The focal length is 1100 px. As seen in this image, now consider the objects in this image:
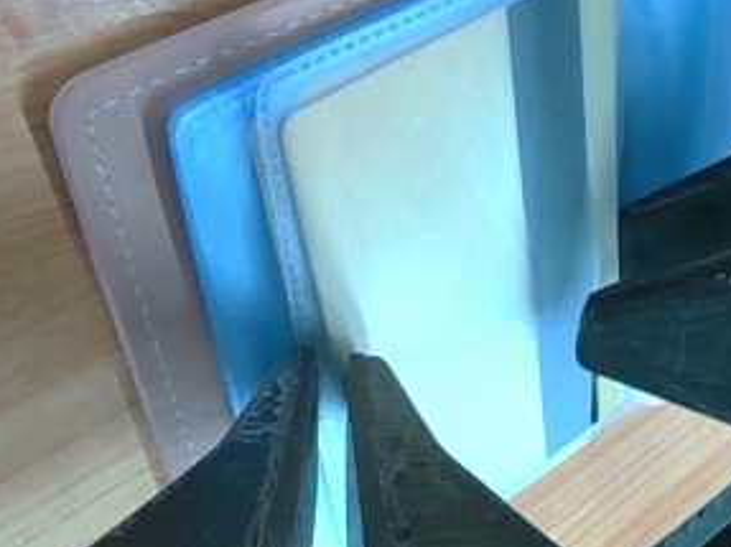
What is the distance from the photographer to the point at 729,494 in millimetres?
277

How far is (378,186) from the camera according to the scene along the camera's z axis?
141mm

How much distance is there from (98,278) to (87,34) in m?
0.031

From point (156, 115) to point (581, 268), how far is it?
0.077m

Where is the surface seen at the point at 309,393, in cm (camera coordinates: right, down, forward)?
(-0.7, 1.4, 13.0)

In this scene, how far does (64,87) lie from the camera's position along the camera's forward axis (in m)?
0.120

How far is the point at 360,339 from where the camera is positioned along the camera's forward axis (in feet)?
0.495

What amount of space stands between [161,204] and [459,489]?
0.053 metres

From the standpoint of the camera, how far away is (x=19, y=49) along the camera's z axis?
116 millimetres

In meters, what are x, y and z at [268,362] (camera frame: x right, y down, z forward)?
(-0.013, 0.012, 0.144)

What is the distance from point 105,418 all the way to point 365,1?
63 mm

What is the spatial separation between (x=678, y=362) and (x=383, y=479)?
0.071 meters

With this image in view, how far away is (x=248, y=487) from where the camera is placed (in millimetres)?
97

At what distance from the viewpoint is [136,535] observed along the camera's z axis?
86 mm

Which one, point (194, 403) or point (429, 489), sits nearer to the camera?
point (429, 489)

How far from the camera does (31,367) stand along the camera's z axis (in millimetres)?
134

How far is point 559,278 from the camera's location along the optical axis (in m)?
0.170

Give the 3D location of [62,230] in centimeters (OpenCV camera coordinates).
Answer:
(-3.6, -0.5, 12.8)

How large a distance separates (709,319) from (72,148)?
86mm
